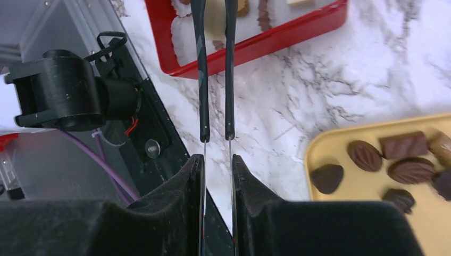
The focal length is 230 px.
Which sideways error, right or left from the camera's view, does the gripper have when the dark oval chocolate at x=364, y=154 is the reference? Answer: left
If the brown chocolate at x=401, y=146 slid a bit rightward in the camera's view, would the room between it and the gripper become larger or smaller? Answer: larger
